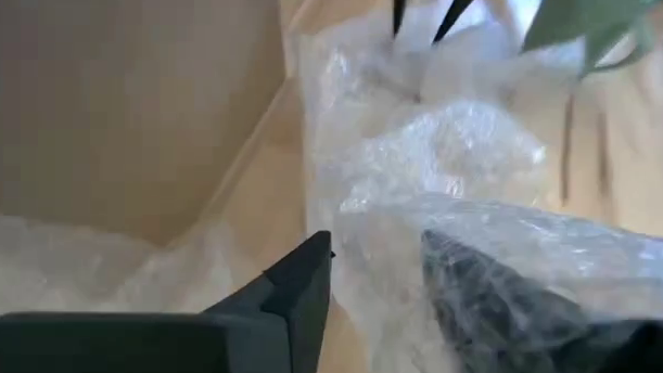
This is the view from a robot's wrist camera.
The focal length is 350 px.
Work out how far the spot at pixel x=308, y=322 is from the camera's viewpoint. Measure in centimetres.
about 7.3cm

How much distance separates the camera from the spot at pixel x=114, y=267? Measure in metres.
about 0.249m

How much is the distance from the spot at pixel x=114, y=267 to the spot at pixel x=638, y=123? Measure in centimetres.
about 46.4cm

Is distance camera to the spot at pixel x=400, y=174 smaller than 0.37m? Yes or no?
yes

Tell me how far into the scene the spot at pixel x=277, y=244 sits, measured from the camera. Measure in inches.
about 10.5in

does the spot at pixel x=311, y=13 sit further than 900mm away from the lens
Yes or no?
no

